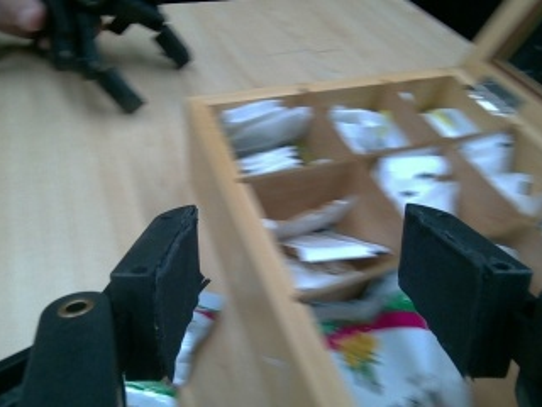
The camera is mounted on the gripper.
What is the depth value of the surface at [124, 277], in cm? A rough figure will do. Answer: 7
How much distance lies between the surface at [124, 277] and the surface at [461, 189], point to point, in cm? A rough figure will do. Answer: 22
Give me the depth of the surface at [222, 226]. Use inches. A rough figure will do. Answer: 8
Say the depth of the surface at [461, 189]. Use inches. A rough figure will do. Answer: 9
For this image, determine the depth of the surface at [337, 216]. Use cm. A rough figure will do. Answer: 23
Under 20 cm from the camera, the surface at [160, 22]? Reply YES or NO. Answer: NO
